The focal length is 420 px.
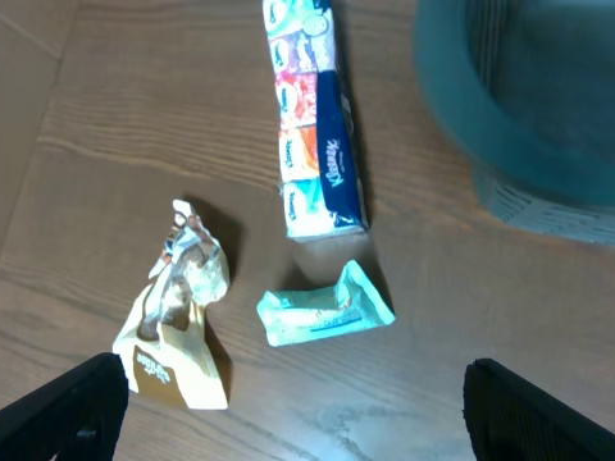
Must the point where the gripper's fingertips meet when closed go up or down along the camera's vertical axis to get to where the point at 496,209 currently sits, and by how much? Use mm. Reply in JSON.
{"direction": "up", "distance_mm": 53}

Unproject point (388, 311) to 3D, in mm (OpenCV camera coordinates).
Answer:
(78, 78, 404)

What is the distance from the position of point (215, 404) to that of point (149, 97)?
388 mm

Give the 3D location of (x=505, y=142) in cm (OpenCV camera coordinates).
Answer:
(6.9, -3.1, 14.7)

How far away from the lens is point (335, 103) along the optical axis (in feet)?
1.311

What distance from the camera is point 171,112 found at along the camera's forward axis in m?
0.525

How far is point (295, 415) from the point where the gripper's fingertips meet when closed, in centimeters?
36.0

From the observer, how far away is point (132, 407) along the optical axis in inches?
18.60

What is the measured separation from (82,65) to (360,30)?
15.60 inches

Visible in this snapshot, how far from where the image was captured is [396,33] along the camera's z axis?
1.512ft

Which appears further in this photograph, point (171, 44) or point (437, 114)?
point (171, 44)

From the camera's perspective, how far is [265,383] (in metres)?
0.434

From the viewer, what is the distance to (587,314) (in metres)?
0.370

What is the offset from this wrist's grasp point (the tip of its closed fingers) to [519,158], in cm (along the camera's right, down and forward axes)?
(7.7, -5.9, 5.0)

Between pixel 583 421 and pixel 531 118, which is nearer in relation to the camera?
pixel 583 421

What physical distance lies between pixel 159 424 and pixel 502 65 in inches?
20.13

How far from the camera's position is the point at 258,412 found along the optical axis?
0.431 meters

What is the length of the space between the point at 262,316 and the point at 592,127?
1.125 ft

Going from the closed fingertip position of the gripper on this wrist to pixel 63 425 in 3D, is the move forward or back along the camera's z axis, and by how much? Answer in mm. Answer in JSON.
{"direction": "back", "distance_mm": 25}

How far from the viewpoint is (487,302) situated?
0.392 metres

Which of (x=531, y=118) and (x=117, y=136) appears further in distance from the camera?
(x=117, y=136)

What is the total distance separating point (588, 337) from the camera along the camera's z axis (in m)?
0.366

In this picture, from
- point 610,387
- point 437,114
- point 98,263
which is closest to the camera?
point 437,114

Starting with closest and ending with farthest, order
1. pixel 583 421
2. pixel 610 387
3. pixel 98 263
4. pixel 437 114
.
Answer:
pixel 583 421 < pixel 437 114 < pixel 610 387 < pixel 98 263

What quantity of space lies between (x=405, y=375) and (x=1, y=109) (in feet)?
1.935

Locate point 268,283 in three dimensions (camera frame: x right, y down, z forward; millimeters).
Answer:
(-43, 58, 451)

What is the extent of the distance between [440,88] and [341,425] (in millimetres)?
351
